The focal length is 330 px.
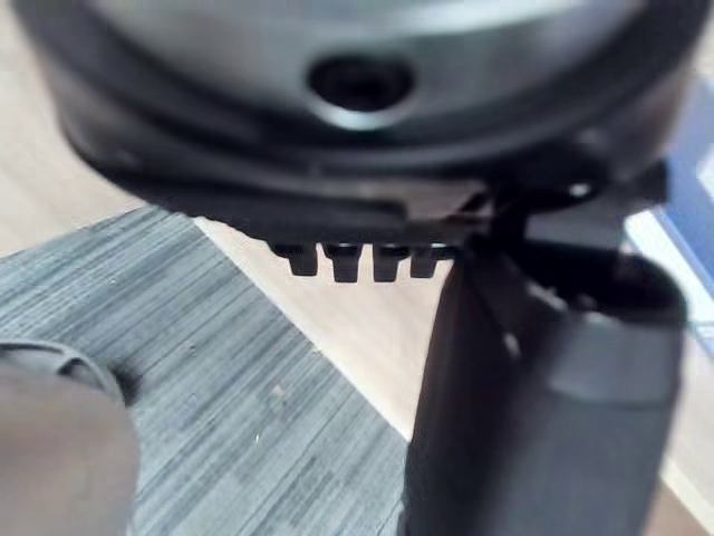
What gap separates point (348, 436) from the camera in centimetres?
57.7

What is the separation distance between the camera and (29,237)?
0.43 m

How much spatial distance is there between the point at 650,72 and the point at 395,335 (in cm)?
55.8

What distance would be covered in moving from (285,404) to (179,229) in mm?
342

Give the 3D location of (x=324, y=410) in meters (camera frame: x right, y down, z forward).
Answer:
(-0.081, 0.208, 0.571)

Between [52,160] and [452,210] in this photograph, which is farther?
[52,160]

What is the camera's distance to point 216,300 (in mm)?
549

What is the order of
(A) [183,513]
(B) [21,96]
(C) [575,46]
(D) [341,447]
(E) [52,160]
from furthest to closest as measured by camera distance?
(D) [341,447]
(A) [183,513]
(E) [52,160]
(B) [21,96]
(C) [575,46]

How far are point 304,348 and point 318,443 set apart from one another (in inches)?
6.20

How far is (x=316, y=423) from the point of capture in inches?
22.07

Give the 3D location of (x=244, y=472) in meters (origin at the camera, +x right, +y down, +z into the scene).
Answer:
(-0.191, 0.276, 0.502)

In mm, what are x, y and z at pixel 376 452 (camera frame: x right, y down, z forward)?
(9, 288, 587)

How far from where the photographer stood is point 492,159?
0.05 m

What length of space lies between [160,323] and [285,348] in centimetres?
19.3

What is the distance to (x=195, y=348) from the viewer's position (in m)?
0.52

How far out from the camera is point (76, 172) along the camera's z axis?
381mm

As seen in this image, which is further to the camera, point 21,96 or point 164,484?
point 164,484

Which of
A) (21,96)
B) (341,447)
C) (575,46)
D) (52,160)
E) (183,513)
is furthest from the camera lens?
(341,447)

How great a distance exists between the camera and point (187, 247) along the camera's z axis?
0.55 m

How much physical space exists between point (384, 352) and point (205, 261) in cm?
33.9

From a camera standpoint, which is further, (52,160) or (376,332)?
(376,332)

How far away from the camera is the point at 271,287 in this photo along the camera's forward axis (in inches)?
21.88

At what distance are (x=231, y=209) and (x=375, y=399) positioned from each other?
1.854 feet
